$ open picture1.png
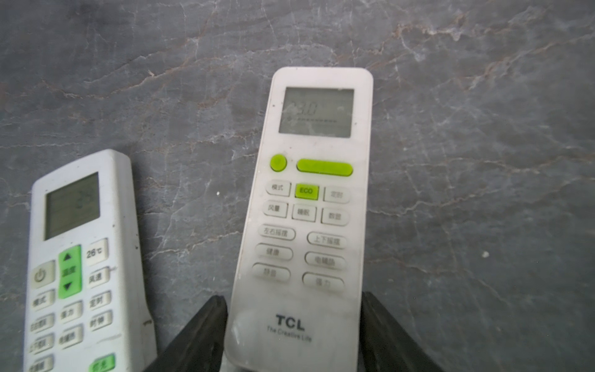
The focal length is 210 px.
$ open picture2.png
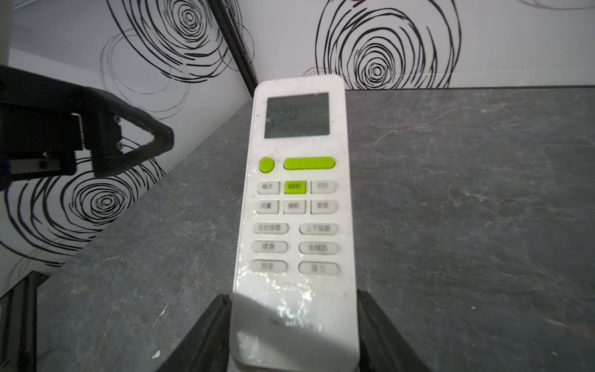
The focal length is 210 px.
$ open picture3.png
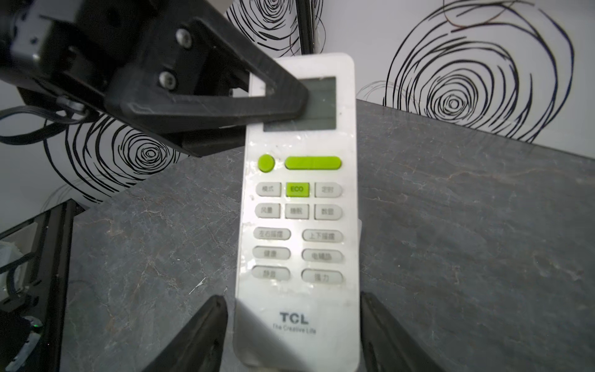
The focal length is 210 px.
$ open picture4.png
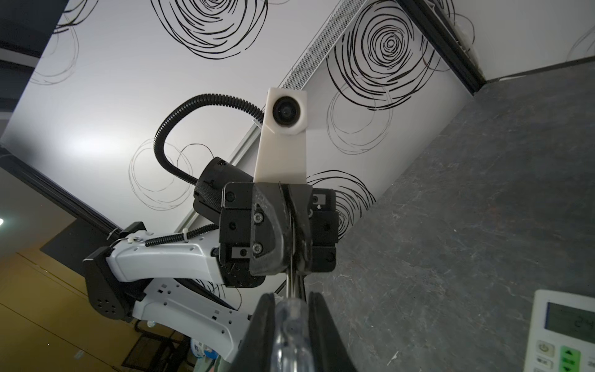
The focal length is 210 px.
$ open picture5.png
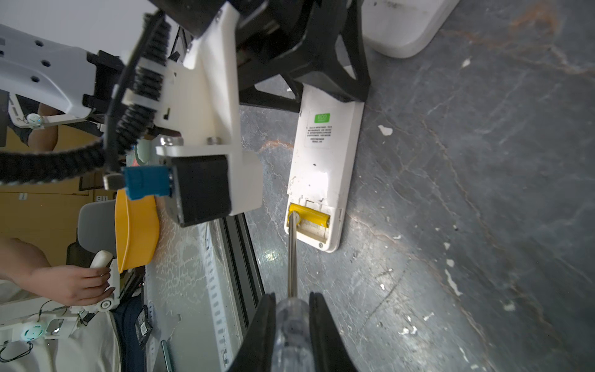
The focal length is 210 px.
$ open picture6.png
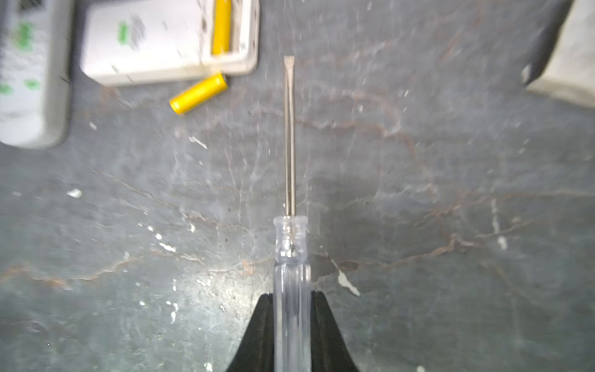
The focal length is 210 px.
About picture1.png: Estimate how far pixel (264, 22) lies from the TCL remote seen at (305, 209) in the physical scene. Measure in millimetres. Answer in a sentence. The actual distance between the TCL remote seen at (305, 209) and pixel (264, 22) is close to 135 mm.
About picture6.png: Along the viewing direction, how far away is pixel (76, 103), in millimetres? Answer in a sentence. The camera is separated from pixel (76, 103) by 181 mm.
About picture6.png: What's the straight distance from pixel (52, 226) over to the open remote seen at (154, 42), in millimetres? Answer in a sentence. In the real scene, pixel (52, 226) and the open remote seen at (154, 42) are separated by 164 mm, point to point.
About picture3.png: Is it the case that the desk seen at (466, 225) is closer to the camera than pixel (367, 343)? No
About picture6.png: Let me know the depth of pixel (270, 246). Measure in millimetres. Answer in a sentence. The image puts pixel (270, 246) at a depth of 135 mm.
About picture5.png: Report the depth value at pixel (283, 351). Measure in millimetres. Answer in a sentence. Pixel (283, 351) has a depth from the camera of 62 mm.
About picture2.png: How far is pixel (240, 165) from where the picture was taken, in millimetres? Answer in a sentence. In camera coordinates, pixel (240, 165) has a depth of 456 mm.
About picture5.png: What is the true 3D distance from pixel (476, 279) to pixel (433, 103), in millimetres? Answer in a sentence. The real-world distance between pixel (476, 279) and pixel (433, 103) is approximately 99 mm.
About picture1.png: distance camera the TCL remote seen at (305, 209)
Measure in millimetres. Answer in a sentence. The TCL remote seen at (305, 209) sits 95 mm from the camera.
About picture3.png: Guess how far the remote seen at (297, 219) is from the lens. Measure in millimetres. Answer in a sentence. In camera coordinates, the remote seen at (297, 219) has a depth of 93 mm.
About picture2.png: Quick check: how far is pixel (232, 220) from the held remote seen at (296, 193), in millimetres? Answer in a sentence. Measured point to point, pixel (232, 220) and the held remote seen at (296, 193) are 276 mm apart.
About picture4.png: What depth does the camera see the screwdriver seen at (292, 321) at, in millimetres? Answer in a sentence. By my estimate, the screwdriver seen at (292, 321) is 73 mm from the camera.
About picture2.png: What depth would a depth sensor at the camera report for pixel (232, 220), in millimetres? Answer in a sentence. In camera coordinates, pixel (232, 220) has a depth of 352 mm.
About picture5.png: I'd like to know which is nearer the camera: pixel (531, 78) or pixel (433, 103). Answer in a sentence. Of pixel (531, 78) and pixel (433, 103), the camera is closer to pixel (531, 78).
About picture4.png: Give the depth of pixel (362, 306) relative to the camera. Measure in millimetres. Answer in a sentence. The image puts pixel (362, 306) at a depth of 411 mm.
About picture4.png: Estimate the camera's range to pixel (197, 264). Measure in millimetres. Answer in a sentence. The distance between the lens and pixel (197, 264) is 289 mm.
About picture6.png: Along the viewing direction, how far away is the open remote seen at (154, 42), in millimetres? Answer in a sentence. The distance between the lens and the open remote seen at (154, 42) is 149 mm.
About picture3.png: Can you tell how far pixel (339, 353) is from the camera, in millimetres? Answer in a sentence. Pixel (339, 353) sits 80 mm from the camera.
